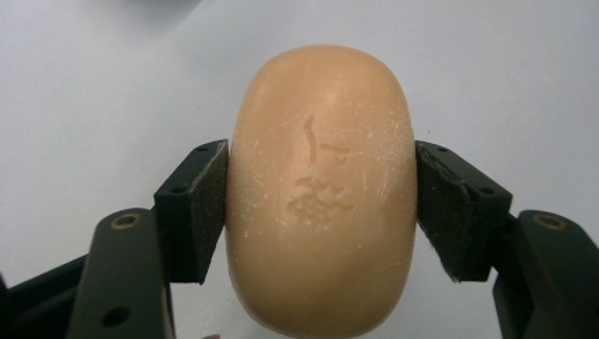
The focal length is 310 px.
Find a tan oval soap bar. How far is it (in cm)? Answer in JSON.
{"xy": [321, 181], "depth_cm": 7.7}
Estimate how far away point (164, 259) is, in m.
0.063
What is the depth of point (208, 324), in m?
0.165
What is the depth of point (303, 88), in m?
0.083
